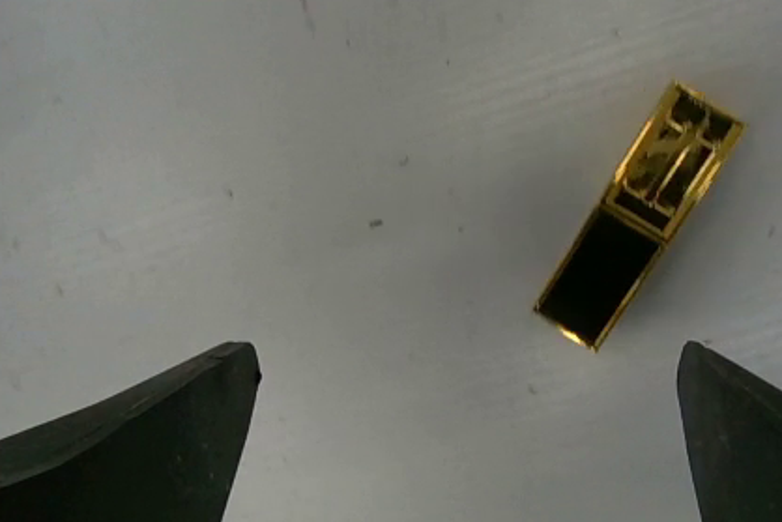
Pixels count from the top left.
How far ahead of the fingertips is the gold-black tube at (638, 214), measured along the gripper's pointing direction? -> 58 mm
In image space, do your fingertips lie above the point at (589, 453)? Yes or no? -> yes
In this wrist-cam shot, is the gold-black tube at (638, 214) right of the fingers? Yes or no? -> yes
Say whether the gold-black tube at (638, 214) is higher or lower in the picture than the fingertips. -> higher
